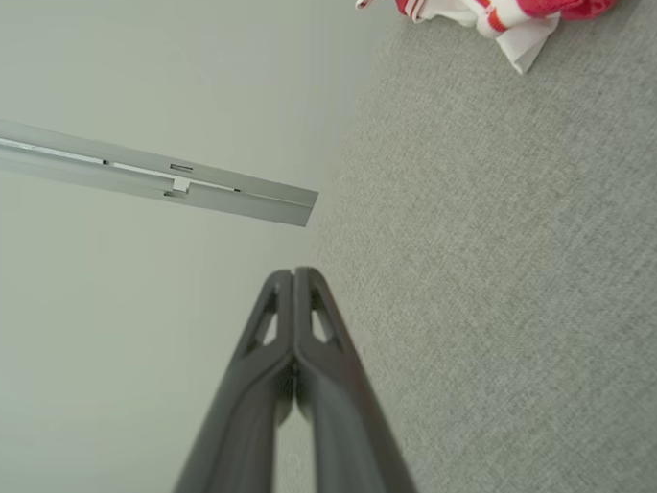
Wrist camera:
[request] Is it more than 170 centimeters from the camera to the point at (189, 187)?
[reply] no
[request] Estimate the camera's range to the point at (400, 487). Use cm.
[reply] ~5.9 centimeters
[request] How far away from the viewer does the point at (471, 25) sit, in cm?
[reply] ~23.1 centimeters
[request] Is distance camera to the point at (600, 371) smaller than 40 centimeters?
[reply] yes
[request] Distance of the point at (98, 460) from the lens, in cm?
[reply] ~106.5 centimeters
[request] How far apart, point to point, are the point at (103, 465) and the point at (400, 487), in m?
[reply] ~1.257 meters
